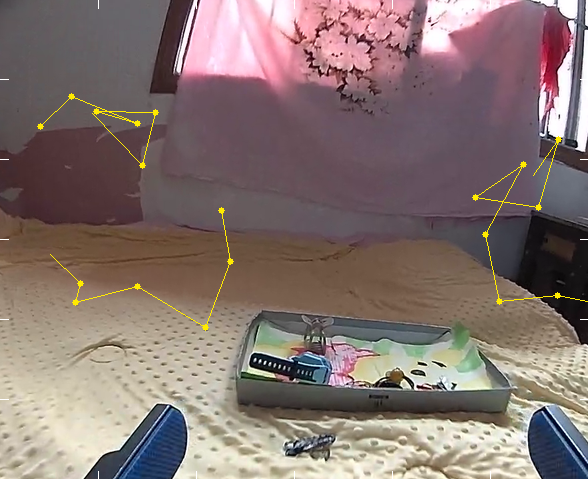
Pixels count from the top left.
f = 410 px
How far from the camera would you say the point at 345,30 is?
52.2 inches
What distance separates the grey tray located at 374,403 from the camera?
17.3 inches
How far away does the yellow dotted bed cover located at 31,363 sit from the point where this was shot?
18.1 inches
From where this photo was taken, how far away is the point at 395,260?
46.2 inches
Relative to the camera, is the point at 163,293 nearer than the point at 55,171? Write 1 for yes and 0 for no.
1
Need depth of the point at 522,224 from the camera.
55.0 inches
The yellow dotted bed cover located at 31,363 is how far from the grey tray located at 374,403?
18.1 inches
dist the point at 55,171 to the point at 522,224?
72.2 inches
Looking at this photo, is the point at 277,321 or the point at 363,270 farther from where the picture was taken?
the point at 363,270
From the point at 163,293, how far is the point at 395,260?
26.6 inches
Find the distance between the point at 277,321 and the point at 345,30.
43.9 inches
